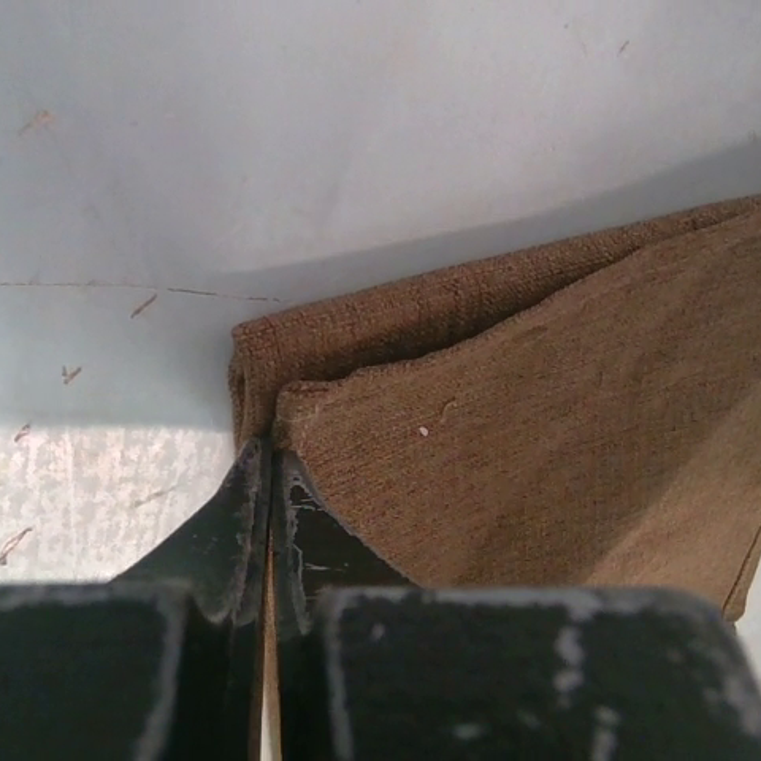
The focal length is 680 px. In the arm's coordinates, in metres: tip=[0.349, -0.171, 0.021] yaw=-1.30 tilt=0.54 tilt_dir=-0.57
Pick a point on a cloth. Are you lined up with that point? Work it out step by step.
Cloth: at (555, 408)
Where the gripper would land: (255, 439)
Gap right in the picture ≈ 0.090 m
Gap up in the picture ≈ -0.013 m (as if seen from straight overhead; perspective puts the point's pixel above the landing spot)
Picture right, in the arm's axes = (cos(yaw), sin(yaw)) = (cos(-1.30), sin(-1.30)) = (0.267, -0.964)
Picture up, in the arm's axes = (-sin(yaw), cos(yaw)) = (0.964, 0.267)
Move = gap right × picture right + gap up × picture up = 0.090 × (0.267, -0.964) + (-0.013) × (0.964, 0.267) = (0.011, -0.090) m
Target = tip + move = (0.349, -0.171) + (0.011, -0.090) = (0.360, -0.261) m
Length of the move = √(0.011² + (-0.090)²) = 0.091 m
Lined up (within 0.02 m)? 0.091 ≥ 0.02, so no
